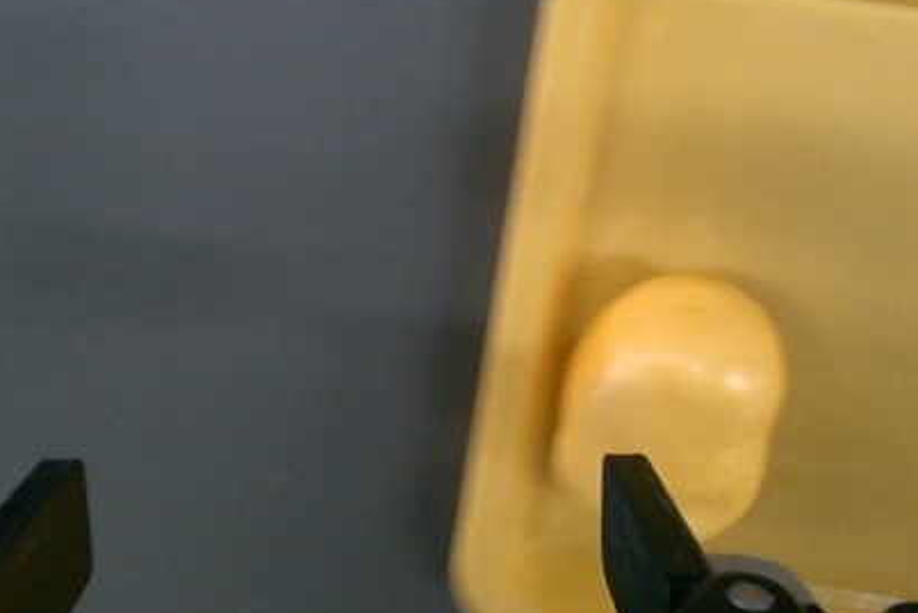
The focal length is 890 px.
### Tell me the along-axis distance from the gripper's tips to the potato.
92 millimeters

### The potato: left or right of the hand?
right

